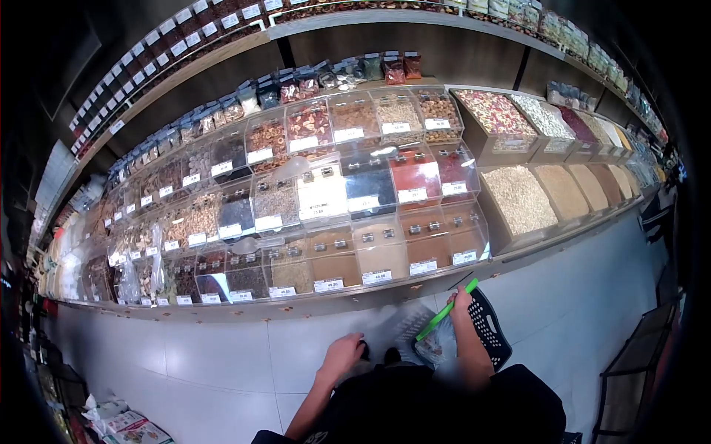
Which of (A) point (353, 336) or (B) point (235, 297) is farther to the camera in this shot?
(B) point (235, 297)

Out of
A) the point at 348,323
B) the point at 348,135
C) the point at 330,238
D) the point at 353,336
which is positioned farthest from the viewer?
the point at 348,323

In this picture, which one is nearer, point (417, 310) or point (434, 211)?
point (434, 211)

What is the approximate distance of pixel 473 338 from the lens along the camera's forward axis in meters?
0.470

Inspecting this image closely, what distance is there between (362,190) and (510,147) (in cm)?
65.1

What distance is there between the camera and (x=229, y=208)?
0.797 m

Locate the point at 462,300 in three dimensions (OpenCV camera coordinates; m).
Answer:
(0.354, 0.199, 0.597)

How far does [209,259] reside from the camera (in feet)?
2.881

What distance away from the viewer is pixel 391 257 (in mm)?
782

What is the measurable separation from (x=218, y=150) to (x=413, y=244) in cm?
90.2

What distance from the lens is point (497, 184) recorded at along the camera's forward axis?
2.399 feet

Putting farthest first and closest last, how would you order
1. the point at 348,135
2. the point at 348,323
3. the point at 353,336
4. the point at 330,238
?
the point at 348,323 > the point at 330,238 > the point at 348,135 > the point at 353,336

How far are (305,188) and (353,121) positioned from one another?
32.3 centimetres

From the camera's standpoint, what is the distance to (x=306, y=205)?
781mm

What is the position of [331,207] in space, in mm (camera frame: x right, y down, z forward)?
(-43, -91, 761)

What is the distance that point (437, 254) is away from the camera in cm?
81.5

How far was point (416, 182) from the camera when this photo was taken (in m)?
0.745

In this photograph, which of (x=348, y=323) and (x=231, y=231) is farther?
(x=348, y=323)

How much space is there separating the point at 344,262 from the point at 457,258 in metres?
0.416

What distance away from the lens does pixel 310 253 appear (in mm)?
832

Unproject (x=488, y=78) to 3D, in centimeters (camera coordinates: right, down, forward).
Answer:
(76.7, -82.7, 80.5)

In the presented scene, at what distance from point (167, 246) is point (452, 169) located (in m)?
1.301

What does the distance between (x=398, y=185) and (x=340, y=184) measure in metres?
0.200
